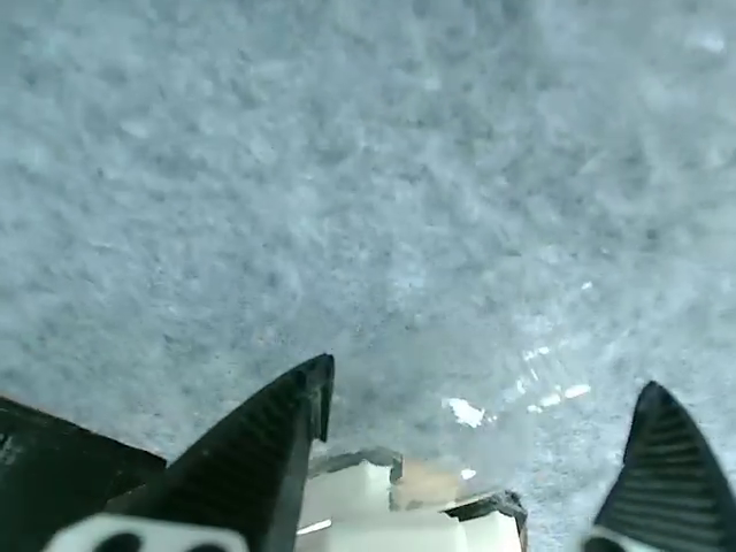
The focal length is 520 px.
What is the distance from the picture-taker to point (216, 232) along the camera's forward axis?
12.1 centimetres

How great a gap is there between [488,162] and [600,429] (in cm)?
9.8

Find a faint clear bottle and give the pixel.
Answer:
[495,430]

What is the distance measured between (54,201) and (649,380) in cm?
15.9

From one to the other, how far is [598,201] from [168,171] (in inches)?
3.71

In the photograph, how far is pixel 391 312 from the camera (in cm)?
13.4

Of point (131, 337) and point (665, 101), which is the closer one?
point (665, 101)

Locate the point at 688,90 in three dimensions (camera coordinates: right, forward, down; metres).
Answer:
(0.060, 0.101, -0.036)

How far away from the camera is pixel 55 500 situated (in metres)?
0.162

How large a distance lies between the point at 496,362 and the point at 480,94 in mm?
74

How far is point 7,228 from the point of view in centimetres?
12.1

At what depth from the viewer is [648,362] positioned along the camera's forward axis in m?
0.143

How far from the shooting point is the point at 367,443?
0.165 metres

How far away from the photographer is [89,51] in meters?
0.098

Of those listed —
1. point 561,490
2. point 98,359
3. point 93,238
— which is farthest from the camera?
point 561,490

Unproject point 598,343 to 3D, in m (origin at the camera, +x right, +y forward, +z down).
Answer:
(0.058, 0.139, 0.018)

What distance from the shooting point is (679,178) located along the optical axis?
0.112 m

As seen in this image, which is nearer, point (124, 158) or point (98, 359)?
point (124, 158)
